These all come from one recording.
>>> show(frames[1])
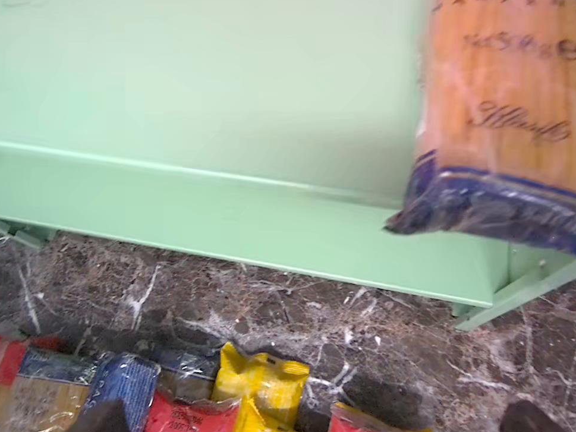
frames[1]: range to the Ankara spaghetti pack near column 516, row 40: 15.1 centimeters
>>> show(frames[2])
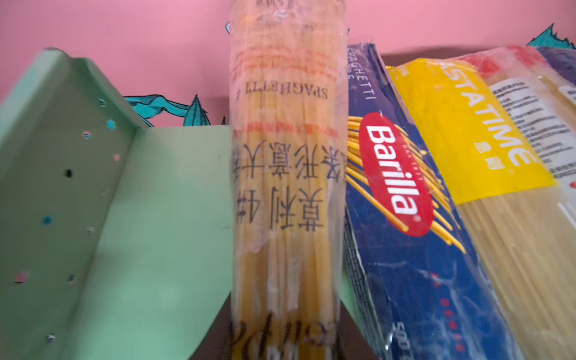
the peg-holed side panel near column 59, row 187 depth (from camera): 13.0 centimeters
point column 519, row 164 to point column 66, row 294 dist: 30.9 centimeters
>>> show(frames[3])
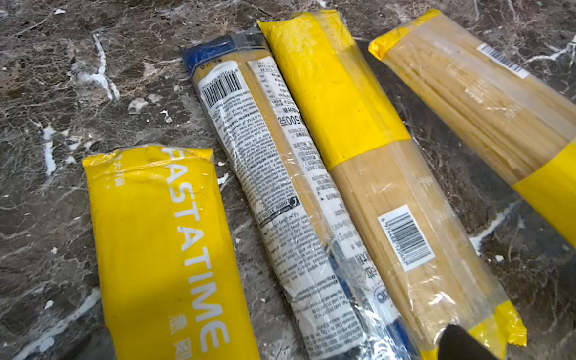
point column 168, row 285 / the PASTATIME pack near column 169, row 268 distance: 0.9 centimeters
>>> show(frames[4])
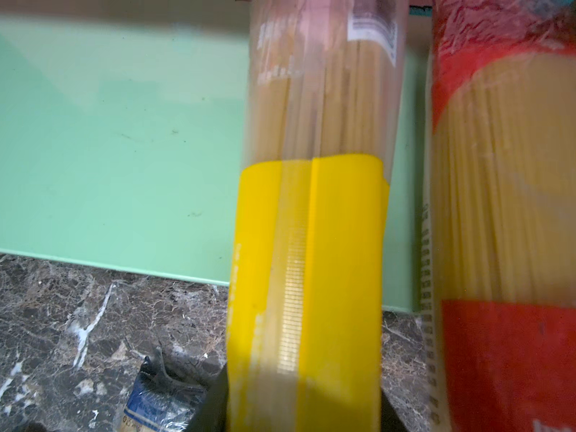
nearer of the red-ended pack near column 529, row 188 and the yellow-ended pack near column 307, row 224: the yellow-ended pack
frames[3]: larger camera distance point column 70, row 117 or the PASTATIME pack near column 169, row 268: point column 70, row 117
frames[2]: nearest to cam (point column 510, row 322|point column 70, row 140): point column 510, row 322
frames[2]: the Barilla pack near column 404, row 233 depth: 11.2 centimeters
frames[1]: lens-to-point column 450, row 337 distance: 40.7 centimeters
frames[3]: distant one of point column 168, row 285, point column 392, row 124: point column 392, row 124
